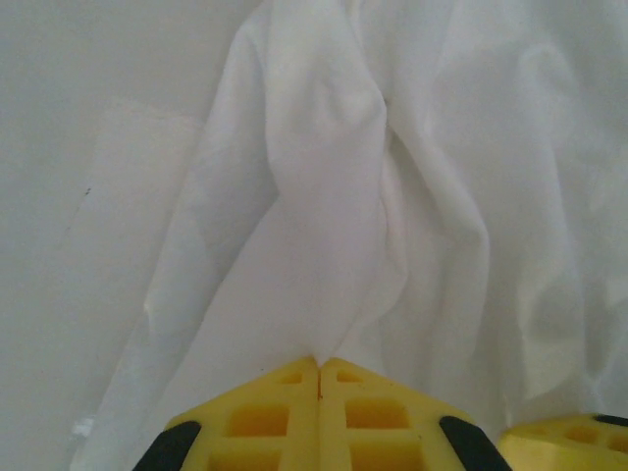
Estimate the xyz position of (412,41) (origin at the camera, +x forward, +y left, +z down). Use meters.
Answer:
(0.163, -0.042, -0.082)

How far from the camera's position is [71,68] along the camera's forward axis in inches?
6.47

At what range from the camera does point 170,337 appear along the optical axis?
0.553ft

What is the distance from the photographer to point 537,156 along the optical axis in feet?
0.552

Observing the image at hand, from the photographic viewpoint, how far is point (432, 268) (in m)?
0.167

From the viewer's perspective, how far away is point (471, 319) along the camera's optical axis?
161 millimetres

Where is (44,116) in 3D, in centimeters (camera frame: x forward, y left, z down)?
(16.2, 11.5, -5.0)

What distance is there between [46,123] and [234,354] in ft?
0.418

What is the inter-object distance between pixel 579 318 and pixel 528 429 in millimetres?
52

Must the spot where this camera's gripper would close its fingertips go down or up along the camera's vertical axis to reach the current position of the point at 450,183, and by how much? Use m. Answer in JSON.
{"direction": "up", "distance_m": 0.056}

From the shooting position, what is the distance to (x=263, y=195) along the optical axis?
169mm

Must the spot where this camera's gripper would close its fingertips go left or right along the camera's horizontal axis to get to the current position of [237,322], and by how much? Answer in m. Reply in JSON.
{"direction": "left", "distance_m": 0.035}

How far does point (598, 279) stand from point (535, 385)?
0.059m

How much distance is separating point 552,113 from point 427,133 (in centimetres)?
6.6

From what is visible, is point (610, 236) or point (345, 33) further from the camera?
point (610, 236)

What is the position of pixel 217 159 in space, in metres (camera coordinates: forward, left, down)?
(0.165, 0.041, -0.032)

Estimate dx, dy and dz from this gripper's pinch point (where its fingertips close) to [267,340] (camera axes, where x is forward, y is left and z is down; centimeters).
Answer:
(7.3, 2.2, 1.0)

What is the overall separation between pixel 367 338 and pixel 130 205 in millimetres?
118

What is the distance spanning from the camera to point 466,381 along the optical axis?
163mm

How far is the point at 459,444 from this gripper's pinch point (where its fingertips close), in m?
0.042

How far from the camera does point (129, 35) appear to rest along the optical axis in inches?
6.66

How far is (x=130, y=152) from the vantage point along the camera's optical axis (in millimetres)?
170

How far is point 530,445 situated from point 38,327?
0.204 m
